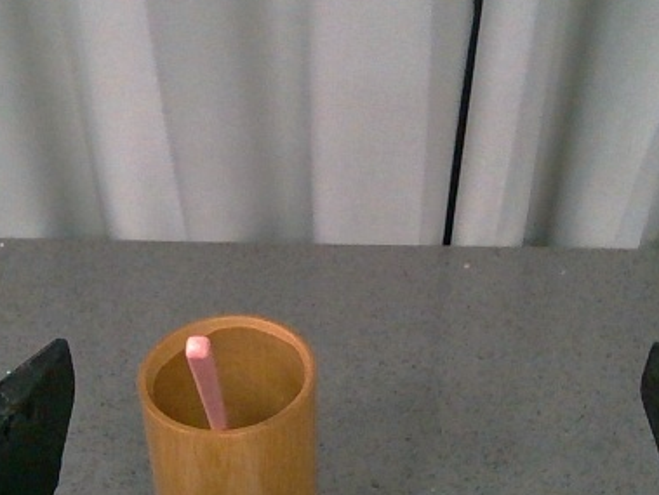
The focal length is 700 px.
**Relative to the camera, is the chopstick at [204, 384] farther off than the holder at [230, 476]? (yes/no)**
No

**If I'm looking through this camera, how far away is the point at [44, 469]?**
Roughly 3.5 inches

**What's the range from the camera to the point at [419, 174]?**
Roughly 23.8 inches

